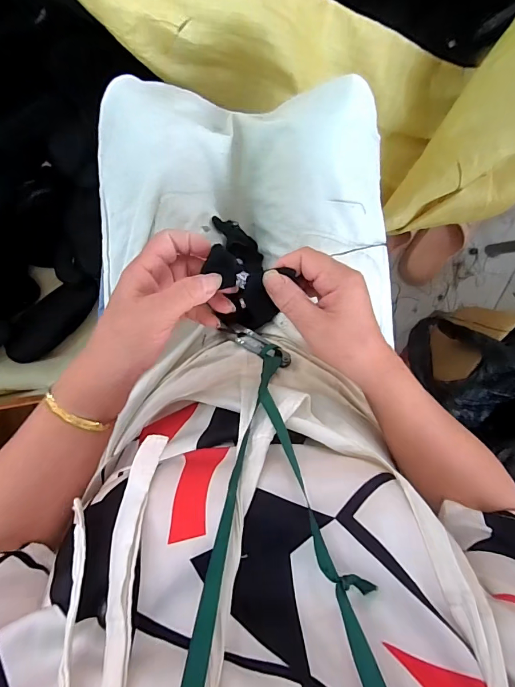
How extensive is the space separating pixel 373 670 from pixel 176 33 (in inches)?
24.81

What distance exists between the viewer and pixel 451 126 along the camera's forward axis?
0.604 m

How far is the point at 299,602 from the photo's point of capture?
0.210m

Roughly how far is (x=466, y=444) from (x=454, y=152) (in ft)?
1.541

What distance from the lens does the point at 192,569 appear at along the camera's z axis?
0.690 feet

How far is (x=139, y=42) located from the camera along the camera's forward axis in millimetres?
480

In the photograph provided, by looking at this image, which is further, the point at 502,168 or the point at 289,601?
the point at 502,168

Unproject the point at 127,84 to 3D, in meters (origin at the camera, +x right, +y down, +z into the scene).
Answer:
(-0.139, -0.276, 0.413)

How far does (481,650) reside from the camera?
18.5cm

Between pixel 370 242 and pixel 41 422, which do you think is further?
pixel 370 242

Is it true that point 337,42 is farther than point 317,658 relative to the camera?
Yes

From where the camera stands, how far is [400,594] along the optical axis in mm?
204

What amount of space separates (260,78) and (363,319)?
1.522 ft

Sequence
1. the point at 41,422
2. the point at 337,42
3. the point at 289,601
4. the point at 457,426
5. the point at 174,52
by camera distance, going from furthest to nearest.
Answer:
the point at 337,42, the point at 174,52, the point at 457,426, the point at 41,422, the point at 289,601

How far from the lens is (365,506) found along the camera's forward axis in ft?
0.801

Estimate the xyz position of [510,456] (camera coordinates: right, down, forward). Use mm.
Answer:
(455, 203, 696)

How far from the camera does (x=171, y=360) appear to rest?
433 mm

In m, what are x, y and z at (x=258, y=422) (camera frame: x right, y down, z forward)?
(0.001, 0.060, 0.296)

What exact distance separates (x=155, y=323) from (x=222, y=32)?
0.449 meters

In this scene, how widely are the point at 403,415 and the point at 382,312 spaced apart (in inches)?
6.80

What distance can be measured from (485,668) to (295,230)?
0.380 metres

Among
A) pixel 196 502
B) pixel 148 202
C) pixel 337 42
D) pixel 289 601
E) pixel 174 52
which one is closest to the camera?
pixel 289 601

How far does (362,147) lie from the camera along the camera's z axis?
16.73 inches
